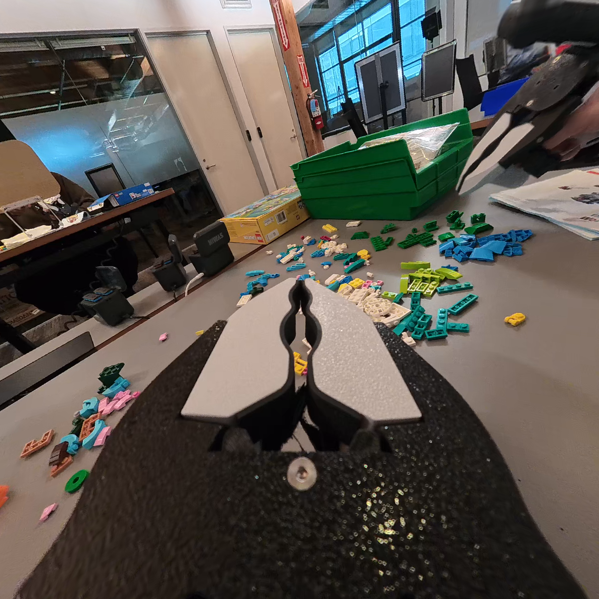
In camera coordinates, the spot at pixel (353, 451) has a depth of 5.7 cm.
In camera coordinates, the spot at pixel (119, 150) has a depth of 307.4 cm.
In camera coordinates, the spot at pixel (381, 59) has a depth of 142.1 cm.
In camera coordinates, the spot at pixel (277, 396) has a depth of 6.9 cm.
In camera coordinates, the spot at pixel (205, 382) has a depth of 7.2 cm.
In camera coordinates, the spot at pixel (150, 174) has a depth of 334.4 cm.
